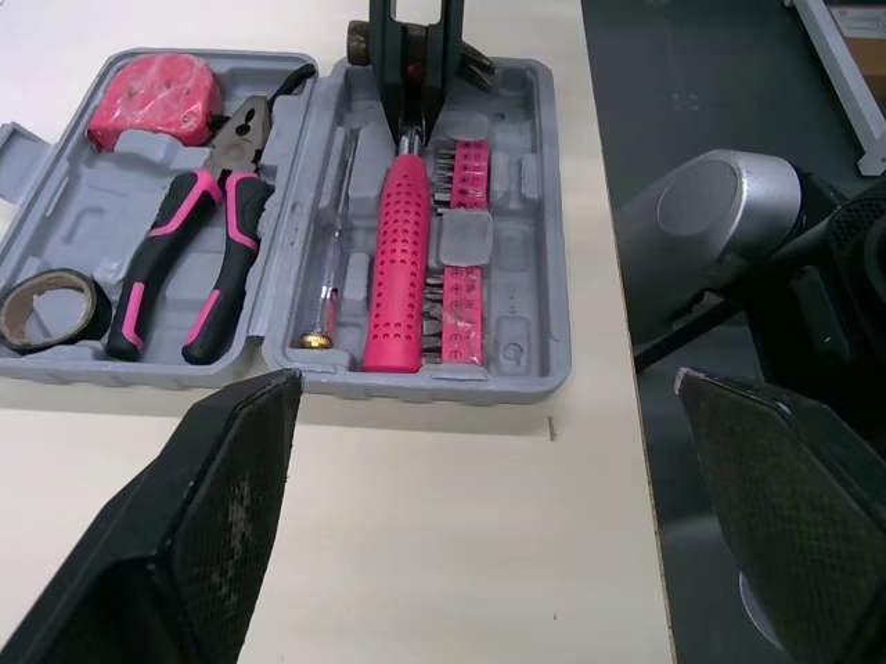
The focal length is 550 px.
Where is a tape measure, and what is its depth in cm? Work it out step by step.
Location: (146, 104)
Edges: (98, 104), (220, 97)
Size in pixels = sqrt((220 - 98)**2 + (104 - 97)**2) = 122 px
Real size ~ 6.0 cm
Distance = focal length * real size / size in pixels = 550 * 6.0 / 122 = 27.0 cm
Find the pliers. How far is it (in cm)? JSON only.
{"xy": [162, 245], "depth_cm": 23.6}
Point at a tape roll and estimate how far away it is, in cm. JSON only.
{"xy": [47, 306], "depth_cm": 22.9}
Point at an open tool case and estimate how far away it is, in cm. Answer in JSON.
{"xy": [515, 331], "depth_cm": 23.2}
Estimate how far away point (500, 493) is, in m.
0.20
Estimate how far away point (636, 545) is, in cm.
19.6
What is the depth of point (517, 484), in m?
0.21
